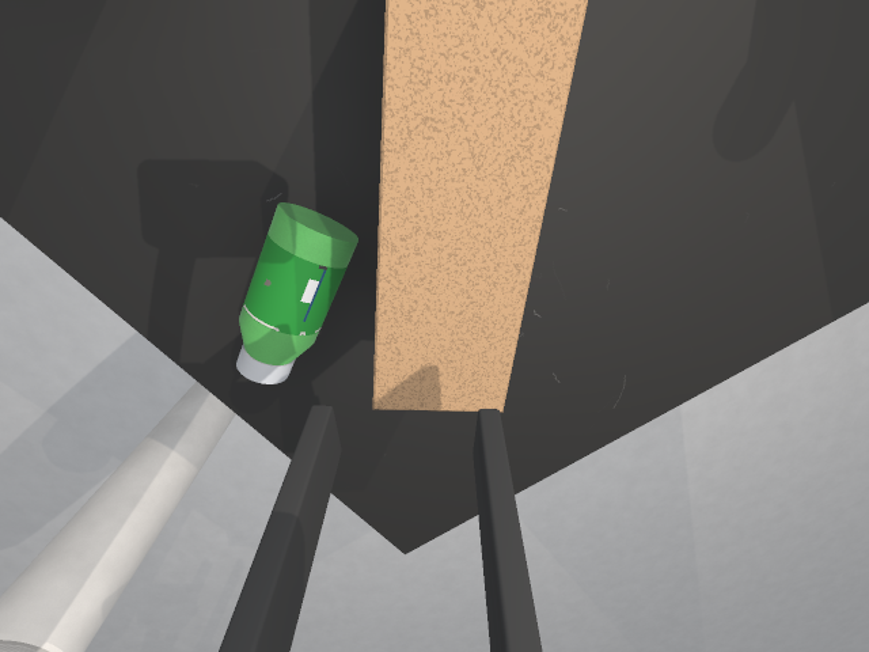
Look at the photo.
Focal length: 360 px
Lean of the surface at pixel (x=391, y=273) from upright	90 degrees
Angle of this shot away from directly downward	25 degrees
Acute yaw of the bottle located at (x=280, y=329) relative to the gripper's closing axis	64 degrees
